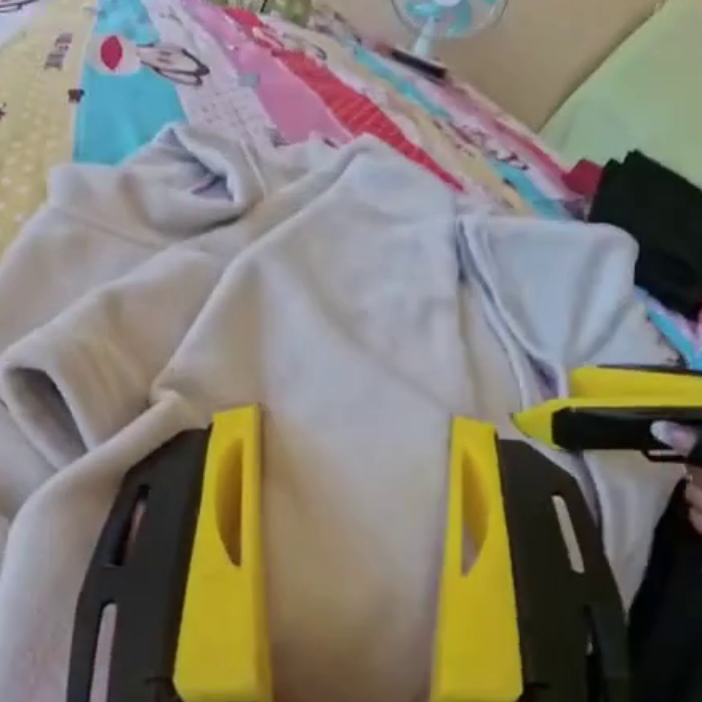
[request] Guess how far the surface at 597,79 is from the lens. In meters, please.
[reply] 2.018 m
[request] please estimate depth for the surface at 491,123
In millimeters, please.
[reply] 1179 mm
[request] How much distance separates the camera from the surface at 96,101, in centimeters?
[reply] 38.0 cm
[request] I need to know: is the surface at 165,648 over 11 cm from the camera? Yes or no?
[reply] no
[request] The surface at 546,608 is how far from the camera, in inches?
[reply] 2.7 in
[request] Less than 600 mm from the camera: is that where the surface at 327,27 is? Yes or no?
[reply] no
